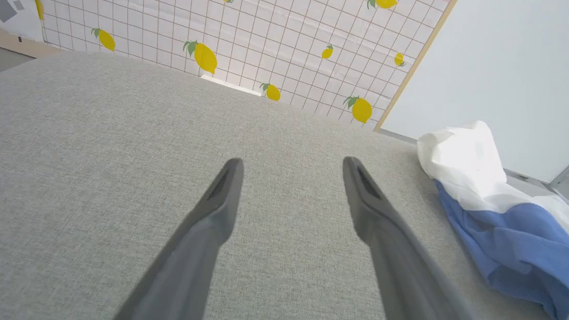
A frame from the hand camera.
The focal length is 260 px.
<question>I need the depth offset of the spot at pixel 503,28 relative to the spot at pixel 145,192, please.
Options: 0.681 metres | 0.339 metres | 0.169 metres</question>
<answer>0.681 metres</answer>
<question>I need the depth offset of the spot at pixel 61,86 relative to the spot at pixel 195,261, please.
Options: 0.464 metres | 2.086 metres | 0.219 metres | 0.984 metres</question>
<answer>0.219 metres</answer>
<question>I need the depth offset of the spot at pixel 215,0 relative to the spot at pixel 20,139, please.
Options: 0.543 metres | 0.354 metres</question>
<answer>0.543 metres</answer>
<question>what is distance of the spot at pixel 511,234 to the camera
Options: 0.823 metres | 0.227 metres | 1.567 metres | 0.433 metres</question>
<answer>0.227 metres</answer>
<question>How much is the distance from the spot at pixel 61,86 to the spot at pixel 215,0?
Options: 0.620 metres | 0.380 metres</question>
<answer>0.620 metres</answer>
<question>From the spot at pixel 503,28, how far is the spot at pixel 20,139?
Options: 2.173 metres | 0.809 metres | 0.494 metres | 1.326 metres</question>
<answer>1.326 metres</answer>
